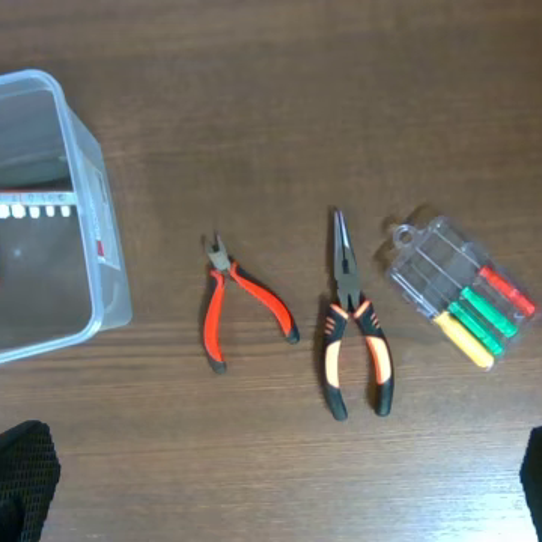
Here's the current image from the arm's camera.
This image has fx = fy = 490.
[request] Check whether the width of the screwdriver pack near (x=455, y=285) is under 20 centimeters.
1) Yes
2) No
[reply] 1
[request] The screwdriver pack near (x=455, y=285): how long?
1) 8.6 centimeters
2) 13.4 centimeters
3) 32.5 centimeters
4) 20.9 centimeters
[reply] 2
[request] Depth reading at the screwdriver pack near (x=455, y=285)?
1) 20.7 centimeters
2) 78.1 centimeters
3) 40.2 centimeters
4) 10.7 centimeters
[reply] 3
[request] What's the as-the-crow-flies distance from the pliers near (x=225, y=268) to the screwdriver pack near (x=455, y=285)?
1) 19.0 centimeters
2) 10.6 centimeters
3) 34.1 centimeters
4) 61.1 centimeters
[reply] 1
